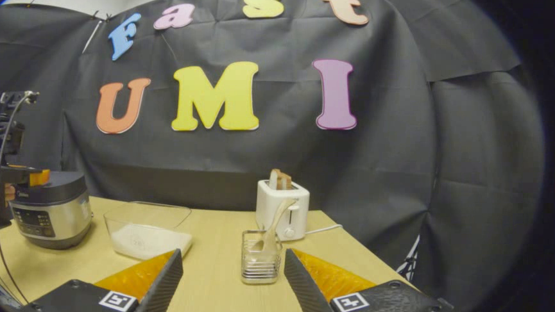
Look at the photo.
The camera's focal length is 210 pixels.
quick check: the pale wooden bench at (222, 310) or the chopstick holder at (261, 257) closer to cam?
the pale wooden bench

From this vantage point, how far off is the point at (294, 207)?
0.537 m

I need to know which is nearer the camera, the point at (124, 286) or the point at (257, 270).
the point at (124, 286)

